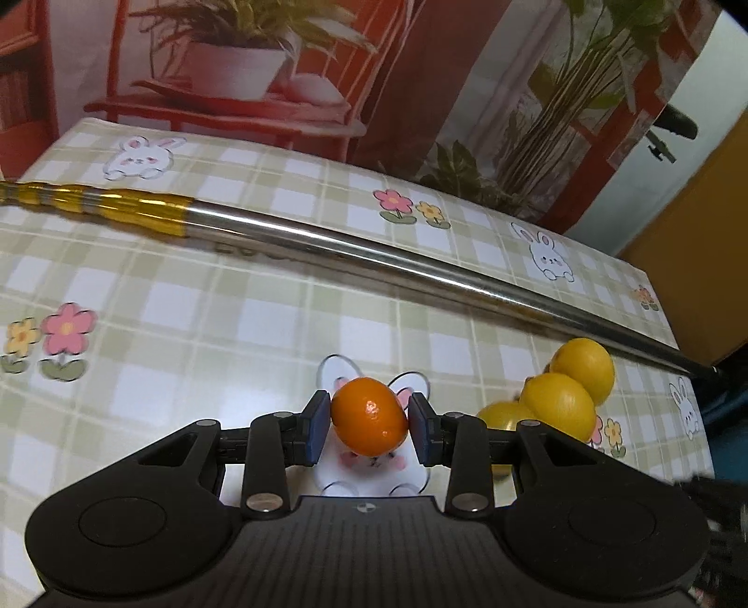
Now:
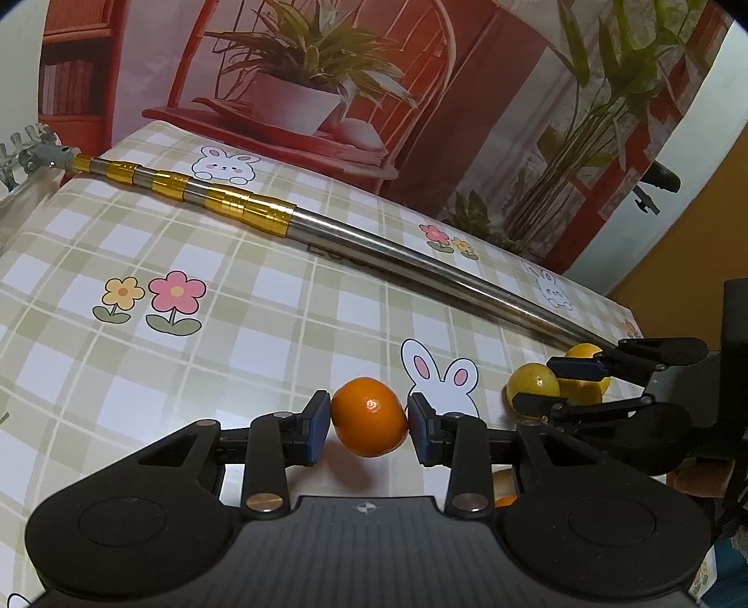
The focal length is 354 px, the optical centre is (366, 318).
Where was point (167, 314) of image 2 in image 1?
[56, 358]
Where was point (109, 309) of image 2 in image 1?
[10, 358]
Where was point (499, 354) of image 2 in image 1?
[464, 359]
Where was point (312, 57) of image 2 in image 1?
[245, 16]
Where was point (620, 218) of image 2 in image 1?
[632, 166]
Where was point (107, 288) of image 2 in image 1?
[11, 334]
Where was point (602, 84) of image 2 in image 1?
[600, 14]
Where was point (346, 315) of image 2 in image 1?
[249, 331]
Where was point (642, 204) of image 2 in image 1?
[656, 151]
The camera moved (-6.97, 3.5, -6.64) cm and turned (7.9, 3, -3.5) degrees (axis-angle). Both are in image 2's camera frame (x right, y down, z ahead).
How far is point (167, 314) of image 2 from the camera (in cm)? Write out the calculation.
Match in image 1: (56, 358)
Lens distortion: too large to triangulate
Depth: about 20.6 cm
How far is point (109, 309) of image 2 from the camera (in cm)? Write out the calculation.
Match in image 1: (10, 358)
Lens distortion: too large to triangulate
Depth: about 18.8 cm
